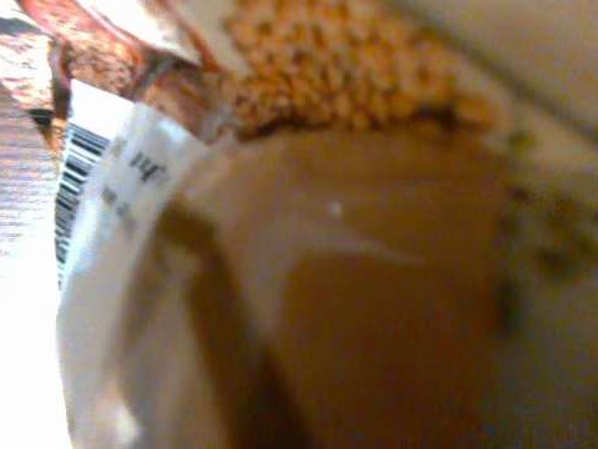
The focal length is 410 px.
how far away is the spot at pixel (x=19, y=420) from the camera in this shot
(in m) Maybe 0.133 meters.
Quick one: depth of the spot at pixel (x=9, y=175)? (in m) Depth: 0.086 meters.
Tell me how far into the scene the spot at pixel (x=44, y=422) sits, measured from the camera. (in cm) Roughly 13.2 centimeters.
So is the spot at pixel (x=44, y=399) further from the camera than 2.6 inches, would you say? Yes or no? yes
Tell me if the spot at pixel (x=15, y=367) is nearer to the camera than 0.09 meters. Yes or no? no
